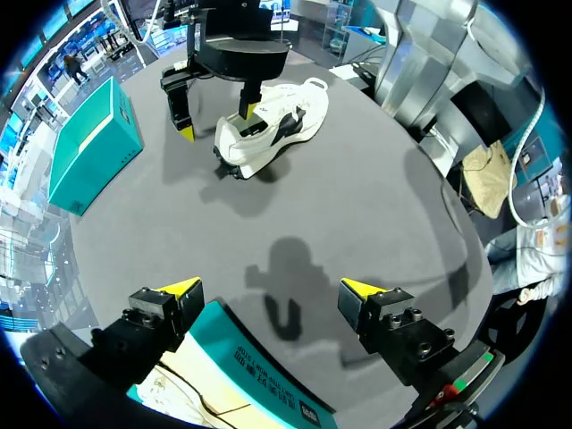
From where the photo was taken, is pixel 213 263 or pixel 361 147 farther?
pixel 361 147

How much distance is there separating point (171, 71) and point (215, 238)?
0.27 m

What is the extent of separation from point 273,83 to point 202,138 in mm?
256

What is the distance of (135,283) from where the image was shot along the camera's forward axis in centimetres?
28.9

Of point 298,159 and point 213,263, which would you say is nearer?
point 213,263

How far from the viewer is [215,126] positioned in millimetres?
392

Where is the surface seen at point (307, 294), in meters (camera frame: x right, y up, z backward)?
(0.046, -0.137, -0.300)

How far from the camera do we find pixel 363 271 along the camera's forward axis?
0.31 m

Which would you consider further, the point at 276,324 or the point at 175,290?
the point at 276,324

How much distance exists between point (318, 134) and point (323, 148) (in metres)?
0.04

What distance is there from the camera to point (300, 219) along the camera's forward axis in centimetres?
33.6

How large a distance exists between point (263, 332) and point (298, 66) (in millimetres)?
713

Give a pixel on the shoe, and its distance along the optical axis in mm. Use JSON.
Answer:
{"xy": [273, 134], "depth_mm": 300}

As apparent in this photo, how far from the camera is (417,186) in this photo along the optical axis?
1.187 ft

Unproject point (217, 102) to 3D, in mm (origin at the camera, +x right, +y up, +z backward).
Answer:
(-164, 294, -416)

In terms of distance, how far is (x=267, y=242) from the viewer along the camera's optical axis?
0.32 metres

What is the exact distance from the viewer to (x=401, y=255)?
319mm

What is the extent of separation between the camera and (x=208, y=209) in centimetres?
33.7
